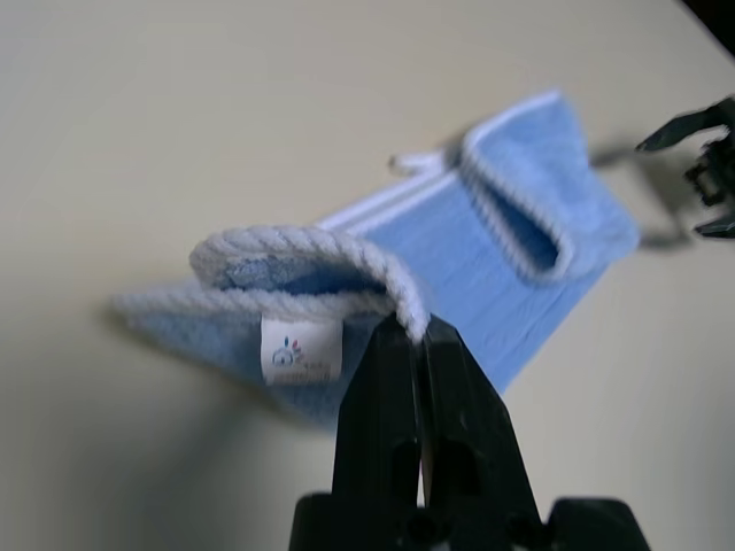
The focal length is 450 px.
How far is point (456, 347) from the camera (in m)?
0.101
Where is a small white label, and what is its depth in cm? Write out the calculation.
Position in the image: (302, 350)
Endpoints: (261, 351), (341, 354)
Apparent size = sqrt((341 - 261)^2 + (354 - 351)^2) = 80 px
Real size: about 2.2 cm
Distance from the camera = focal length * real size / apparent size = 450 * 2.2 / 80 = 12.4 cm
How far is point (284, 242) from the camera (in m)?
0.113
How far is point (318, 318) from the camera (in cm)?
12.6
